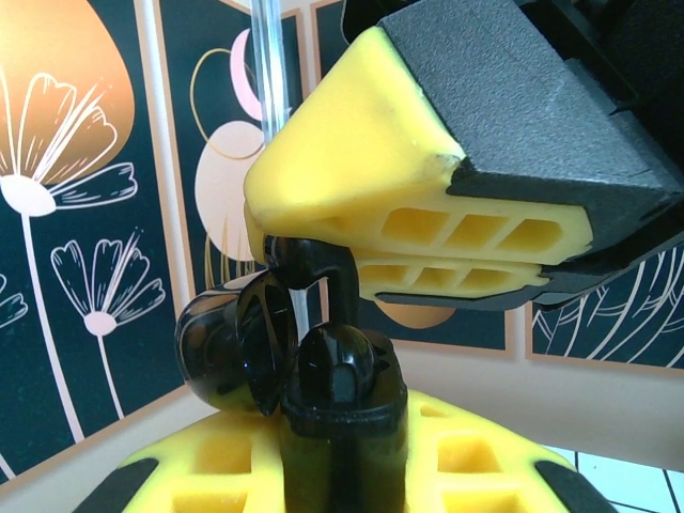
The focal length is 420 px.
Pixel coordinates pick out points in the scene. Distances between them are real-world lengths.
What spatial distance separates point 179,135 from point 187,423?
44.4 cm

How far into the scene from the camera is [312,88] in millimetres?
781

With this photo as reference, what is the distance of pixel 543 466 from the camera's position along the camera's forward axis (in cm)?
6.2

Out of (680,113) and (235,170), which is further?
(235,170)

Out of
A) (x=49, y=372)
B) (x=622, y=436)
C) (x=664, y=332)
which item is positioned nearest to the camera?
(x=49, y=372)

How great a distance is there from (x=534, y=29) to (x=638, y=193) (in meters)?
0.037

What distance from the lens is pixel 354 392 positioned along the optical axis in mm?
63

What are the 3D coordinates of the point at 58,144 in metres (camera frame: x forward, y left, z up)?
(0.485, 0.327, 0.132)

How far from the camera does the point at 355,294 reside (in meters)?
0.086

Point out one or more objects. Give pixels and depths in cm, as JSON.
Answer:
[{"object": "black earbud", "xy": [305, 262], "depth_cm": 8.0}, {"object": "black case", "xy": [342, 390], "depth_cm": 6.3}]

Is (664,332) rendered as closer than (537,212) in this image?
No

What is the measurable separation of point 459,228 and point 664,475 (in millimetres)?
670

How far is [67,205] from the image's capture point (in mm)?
496

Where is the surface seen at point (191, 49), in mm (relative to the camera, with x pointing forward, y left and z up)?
(656, 232, 327)

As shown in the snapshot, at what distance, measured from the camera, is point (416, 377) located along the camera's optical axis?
0.779 m

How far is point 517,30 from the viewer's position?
7.8cm

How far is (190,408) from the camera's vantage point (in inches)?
25.97

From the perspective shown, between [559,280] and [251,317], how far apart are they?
7.1cm
